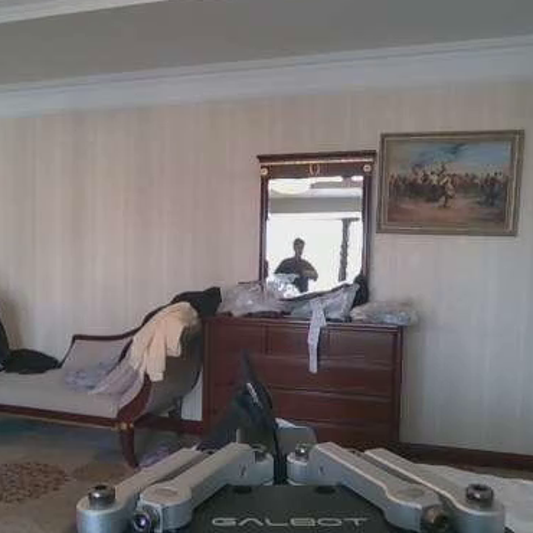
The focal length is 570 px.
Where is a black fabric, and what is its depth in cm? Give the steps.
Location: (26, 360)
Edge pixels: (7, 361), (58, 361)
Size in the image = 58 - 7 = 51 px
True size ≈ 35.6 cm
Distance from the camera = focal length × true size / size in the image = 570 × 35.6 / 51 = 397.9 cm
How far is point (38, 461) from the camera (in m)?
3.347
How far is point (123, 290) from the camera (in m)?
4.141
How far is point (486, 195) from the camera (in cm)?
334.2
